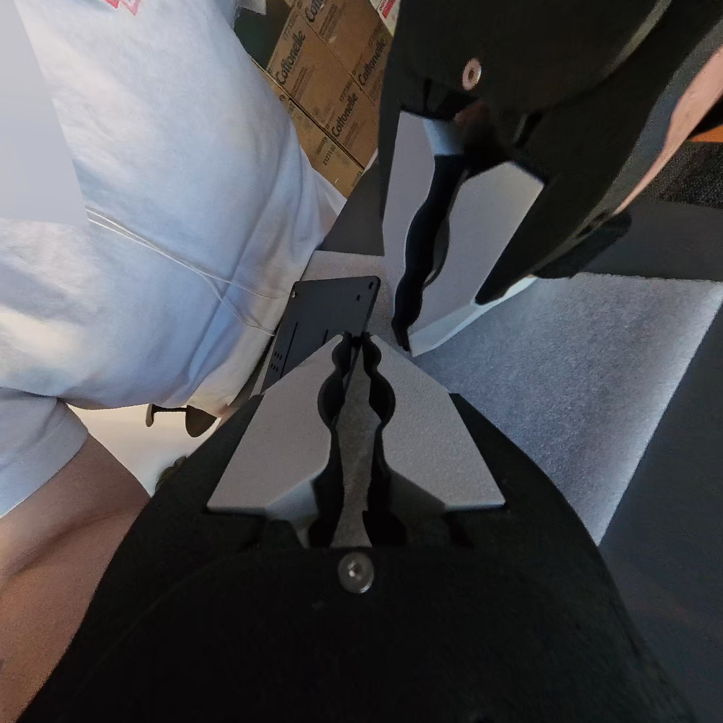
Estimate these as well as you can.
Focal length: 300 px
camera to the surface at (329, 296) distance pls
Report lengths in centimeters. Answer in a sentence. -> From the viewpoint of this photo, the surface at (329, 296) is 19.1 cm away.
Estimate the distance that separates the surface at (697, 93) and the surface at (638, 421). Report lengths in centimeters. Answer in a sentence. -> distance from the surface at (697, 93) to the surface at (638, 421) is roughly 9.1 cm
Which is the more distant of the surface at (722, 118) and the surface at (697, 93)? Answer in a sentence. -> Of the two, the surface at (722, 118) and the surface at (697, 93), the farther is the surface at (722, 118).
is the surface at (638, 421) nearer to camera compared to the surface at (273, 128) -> yes
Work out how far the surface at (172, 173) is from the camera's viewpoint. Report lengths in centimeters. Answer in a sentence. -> The distance from the camera to the surface at (172, 173) is 22.5 cm.
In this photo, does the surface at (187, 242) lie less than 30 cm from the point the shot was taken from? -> yes
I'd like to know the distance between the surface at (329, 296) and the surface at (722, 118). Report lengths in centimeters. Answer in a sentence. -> Between the surface at (329, 296) and the surface at (722, 118), the distance is 16.8 cm.
